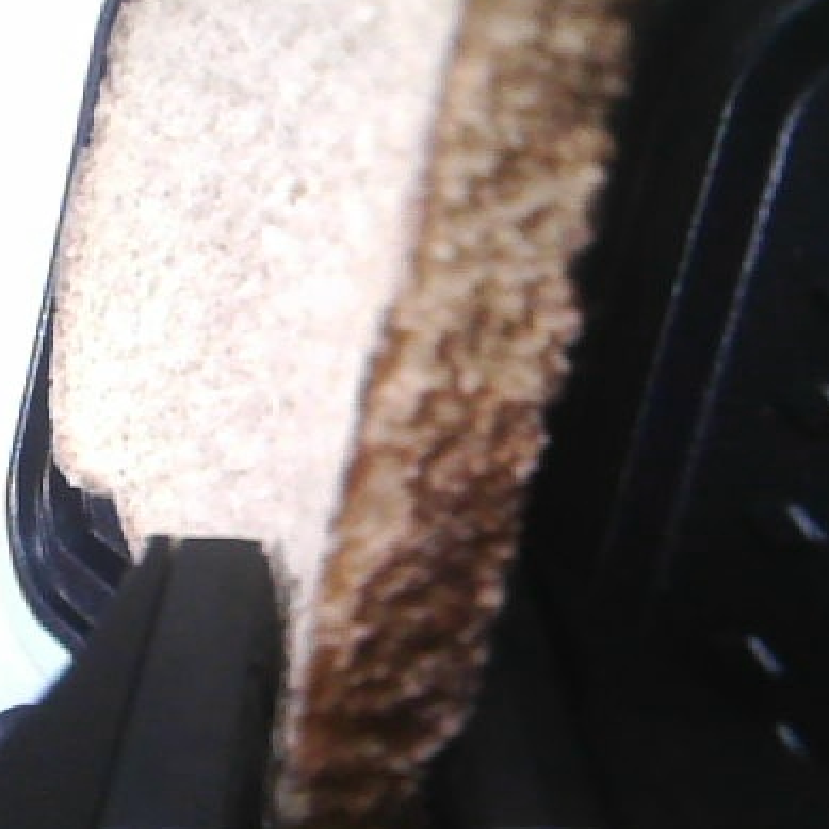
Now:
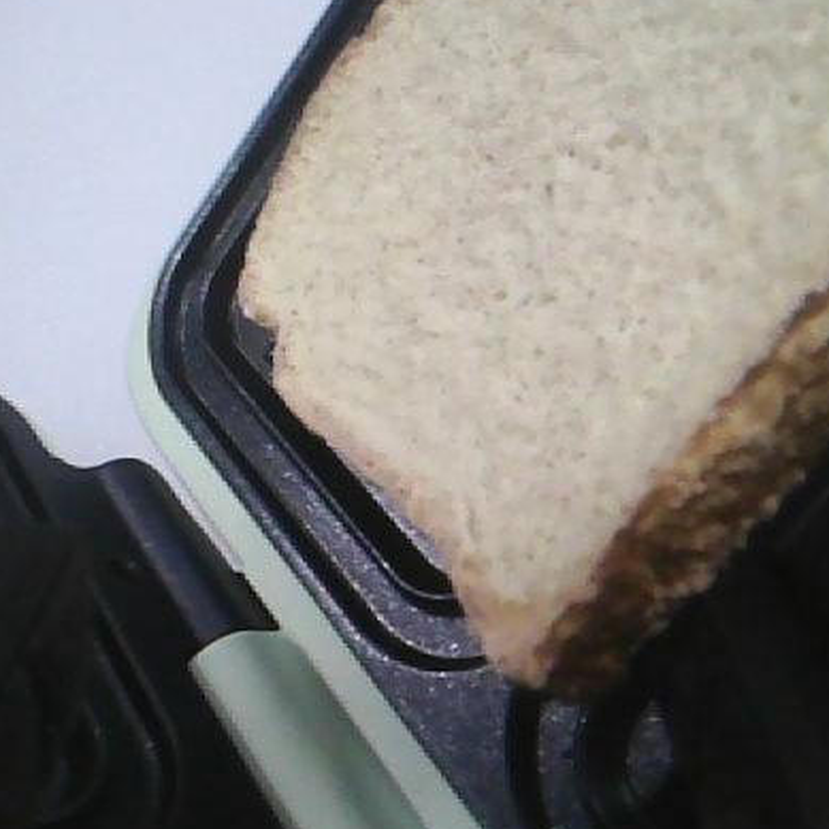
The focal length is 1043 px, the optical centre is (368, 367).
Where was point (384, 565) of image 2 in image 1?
hidden
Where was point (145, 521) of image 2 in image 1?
hidden
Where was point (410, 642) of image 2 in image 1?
hidden
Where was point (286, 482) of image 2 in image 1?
hidden
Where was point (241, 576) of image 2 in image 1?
hidden
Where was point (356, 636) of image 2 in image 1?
out of view
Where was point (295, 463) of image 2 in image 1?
hidden
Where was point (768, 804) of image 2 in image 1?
on the gripper
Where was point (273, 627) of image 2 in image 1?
out of view
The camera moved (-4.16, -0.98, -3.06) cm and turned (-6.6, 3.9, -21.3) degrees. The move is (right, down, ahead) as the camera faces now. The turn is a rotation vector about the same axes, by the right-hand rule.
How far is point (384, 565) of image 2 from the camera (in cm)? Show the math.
In image 1: hidden, so can't triangulate
Estimated depth ≈ 18.4 cm
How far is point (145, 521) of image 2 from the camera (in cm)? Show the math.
In image 1: hidden, so can't triangulate
Estimated depth ≈ 20.5 cm
